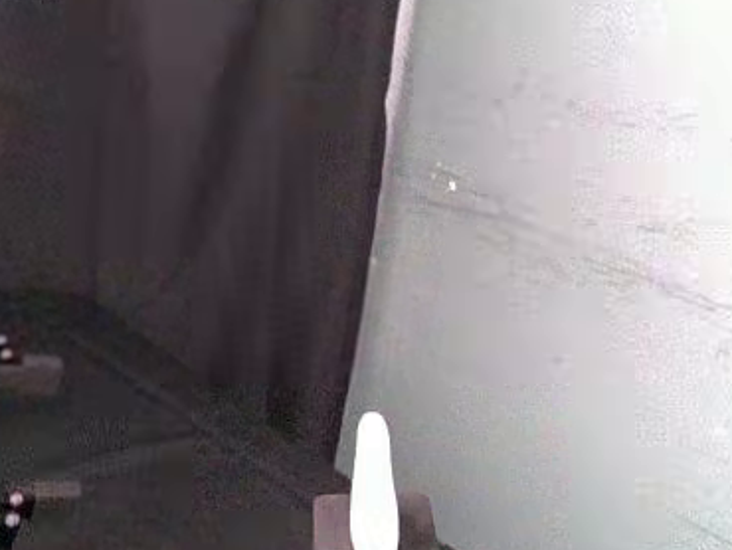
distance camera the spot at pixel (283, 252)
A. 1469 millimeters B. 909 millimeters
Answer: B
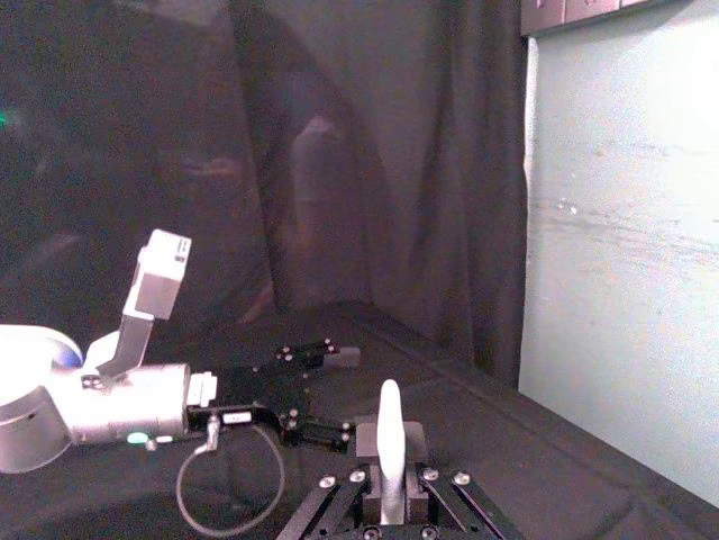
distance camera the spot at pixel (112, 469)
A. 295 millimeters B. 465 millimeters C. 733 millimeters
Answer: B
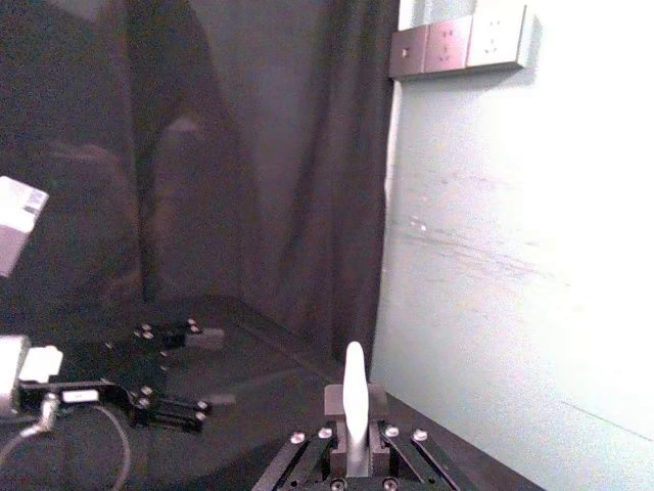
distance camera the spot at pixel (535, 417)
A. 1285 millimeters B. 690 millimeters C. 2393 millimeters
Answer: B
